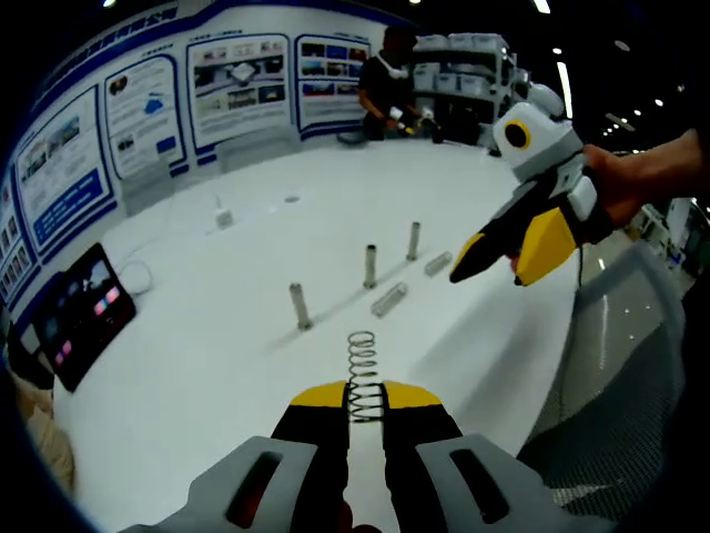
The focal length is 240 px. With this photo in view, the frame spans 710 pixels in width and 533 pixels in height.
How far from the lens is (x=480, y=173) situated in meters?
0.771

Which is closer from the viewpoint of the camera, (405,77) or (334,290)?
(334,290)

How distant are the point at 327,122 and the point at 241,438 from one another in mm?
2624

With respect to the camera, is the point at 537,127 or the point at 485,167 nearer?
the point at 537,127

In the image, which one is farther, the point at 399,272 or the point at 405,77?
the point at 405,77

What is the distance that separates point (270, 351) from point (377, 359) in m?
0.111

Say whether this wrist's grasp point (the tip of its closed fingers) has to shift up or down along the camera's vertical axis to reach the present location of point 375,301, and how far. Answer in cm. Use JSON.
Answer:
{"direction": "up", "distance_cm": 2.4}

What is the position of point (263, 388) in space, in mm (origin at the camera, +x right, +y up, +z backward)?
(-90, -109, -191)

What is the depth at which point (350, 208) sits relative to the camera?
1.577ft

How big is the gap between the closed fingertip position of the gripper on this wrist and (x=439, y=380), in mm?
117

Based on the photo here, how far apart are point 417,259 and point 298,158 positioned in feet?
2.748

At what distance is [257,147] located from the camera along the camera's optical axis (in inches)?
35.71

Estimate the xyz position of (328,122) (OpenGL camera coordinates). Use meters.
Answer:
(-0.317, 1.582, -2.120)

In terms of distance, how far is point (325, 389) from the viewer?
93 mm

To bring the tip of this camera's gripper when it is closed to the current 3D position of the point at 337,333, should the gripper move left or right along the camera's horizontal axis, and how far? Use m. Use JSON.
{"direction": "left", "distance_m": 0.026}

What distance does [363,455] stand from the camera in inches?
5.72

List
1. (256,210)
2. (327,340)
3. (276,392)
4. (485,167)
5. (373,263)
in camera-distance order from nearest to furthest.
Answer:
(276,392) → (327,340) → (373,263) → (256,210) → (485,167)

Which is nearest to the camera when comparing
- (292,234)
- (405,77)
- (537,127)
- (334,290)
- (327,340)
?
(537,127)

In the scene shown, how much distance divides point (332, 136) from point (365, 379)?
8.526 feet

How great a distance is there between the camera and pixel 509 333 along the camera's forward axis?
0.751ft

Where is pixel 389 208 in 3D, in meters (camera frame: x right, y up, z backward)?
(0.065, 0.134, -0.479)

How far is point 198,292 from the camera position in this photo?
0.288 metres

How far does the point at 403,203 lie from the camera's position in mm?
501

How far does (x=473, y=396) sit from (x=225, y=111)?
7.495ft

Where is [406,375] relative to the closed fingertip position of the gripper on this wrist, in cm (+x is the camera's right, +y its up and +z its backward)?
(4.1, -3.8, -8.7)

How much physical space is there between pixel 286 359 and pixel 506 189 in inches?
31.51

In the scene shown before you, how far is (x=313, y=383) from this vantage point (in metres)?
0.197
